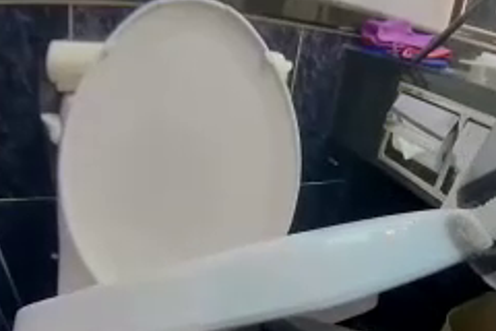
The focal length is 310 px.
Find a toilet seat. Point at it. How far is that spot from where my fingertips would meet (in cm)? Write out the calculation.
Where the fingertips would meet: pixel (281, 306), depth ≈ 11.0 cm
Toilet seat: pixel (249, 282), depth ≈ 7.8 cm
Ahead = object depth − fingertip depth = 7.8 − 11.0 = -3.2 cm
Right of the fingertips ≈ -1.1 cm
Down from the fingertips ≈ -2.2 cm
Straight-line distance = √(ahead² + right² + down²) = √((-3.2)² + (-1.1)² + (-2.2)²) = 4.0 cm
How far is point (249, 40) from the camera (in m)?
0.425
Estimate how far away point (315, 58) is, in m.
0.687
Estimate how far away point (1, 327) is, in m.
0.545
